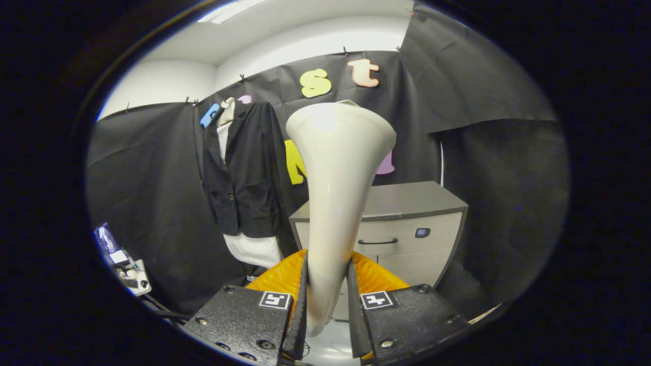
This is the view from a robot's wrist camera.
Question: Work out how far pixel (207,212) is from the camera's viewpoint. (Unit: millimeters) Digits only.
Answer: 1069

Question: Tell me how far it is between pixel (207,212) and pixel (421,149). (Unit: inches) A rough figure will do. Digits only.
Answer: 65

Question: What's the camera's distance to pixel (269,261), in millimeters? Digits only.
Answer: 597

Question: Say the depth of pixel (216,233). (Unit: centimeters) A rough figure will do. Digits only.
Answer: 113

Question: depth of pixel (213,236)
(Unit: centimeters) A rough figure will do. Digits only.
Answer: 109

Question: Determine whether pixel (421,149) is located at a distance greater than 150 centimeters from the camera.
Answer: No.

